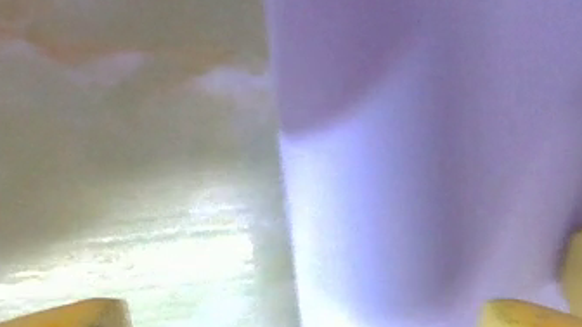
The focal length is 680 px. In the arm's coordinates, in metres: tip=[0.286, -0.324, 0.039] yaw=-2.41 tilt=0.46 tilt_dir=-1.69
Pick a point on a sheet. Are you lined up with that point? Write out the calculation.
Sheet: pixel (449, 78)
Where the gripper would land: (249, 217)
Gap right in the picture ≈ 0.038 m
Gap up in the picture ≈ 0.023 m
Picture right, in the arm's axes = (cos(yaw), sin(yaw)) = (cos(-2.41), sin(-2.41)) = (-0.744, -0.668)
Picture up, in the arm's axes = (-sin(yaw), cos(yaw)) = (0.668, -0.744)
Move = gap right × picture right + gap up × picture up = 0.038 × (-0.744, -0.668) + 0.023 × (0.668, -0.744) = (-0.013, -0.042) m
Goal = tip + move = (0.286, -0.324) + (-0.013, -0.042) = (0.273, -0.366) m
Distance to move = √((-0.013)² + (-0.042)²) = 0.044 m
Lined up (within 0.02 m)? 0.044 ≥ 0.02, so no
